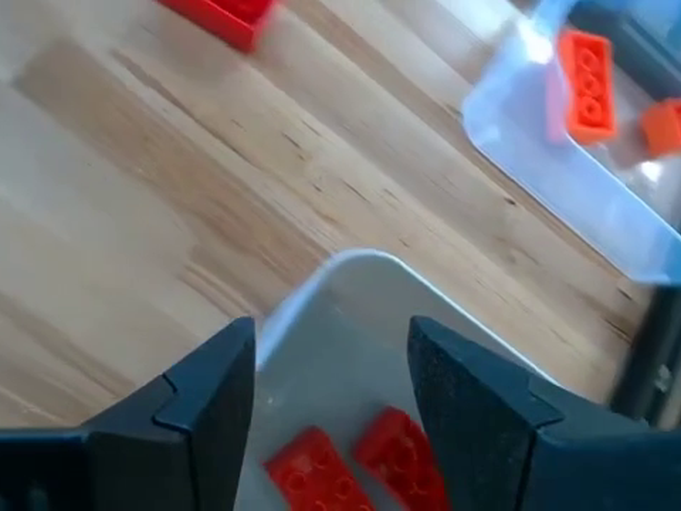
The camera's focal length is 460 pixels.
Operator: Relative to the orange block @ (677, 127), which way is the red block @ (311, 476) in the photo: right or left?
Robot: Left
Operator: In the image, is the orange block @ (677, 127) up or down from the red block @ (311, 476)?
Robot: Up
